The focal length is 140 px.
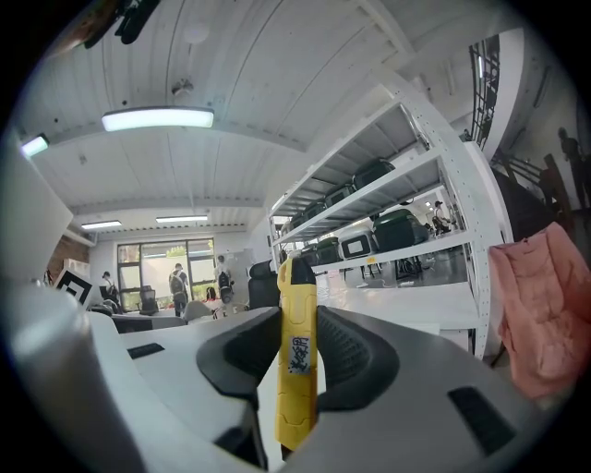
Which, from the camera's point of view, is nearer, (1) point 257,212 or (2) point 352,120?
(2) point 352,120

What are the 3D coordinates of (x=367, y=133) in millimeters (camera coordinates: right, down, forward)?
(558, -837, 871)

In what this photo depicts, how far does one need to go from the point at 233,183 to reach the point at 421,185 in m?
3.31

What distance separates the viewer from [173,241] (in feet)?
13.30

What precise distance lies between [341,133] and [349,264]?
77.50 inches

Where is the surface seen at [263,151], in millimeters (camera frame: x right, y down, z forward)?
(-593, -1575, 2224)

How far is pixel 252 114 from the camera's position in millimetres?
1471

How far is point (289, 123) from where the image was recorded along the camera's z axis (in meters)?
1.75

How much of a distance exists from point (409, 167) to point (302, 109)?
180.4 cm

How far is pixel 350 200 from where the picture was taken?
3.123 feet

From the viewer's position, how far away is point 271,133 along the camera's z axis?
186.8 cm

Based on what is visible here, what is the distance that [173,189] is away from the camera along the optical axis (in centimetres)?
240.5

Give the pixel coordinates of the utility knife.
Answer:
[297, 352]

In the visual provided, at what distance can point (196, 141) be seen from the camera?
62.83 inches

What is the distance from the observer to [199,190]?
9.090 ft

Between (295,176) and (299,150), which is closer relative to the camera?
(299,150)

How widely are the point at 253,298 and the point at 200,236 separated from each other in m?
4.54
